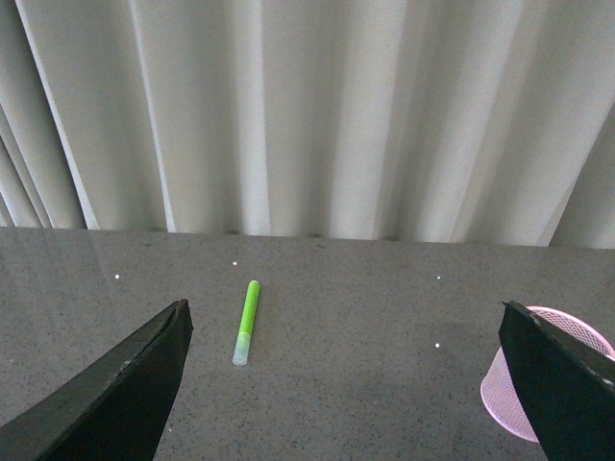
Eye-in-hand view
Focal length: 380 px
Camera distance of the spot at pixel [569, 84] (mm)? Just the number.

535

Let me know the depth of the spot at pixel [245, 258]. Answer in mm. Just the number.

594

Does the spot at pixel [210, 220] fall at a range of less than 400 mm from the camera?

No.

